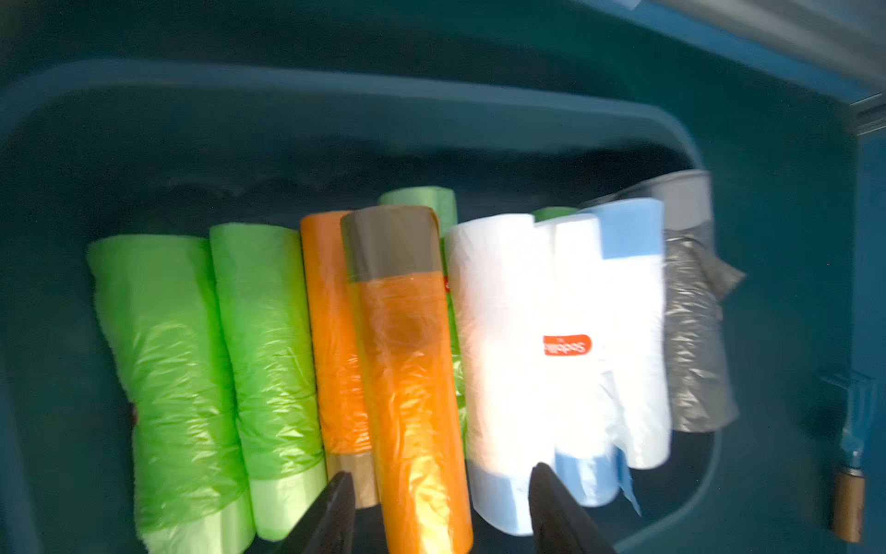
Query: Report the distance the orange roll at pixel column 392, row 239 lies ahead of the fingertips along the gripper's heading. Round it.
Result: 0.06 meters or so.
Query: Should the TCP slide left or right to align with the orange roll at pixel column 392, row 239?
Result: That's left.
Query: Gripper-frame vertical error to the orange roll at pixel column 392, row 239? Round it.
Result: Move the gripper 0.05 meters up.
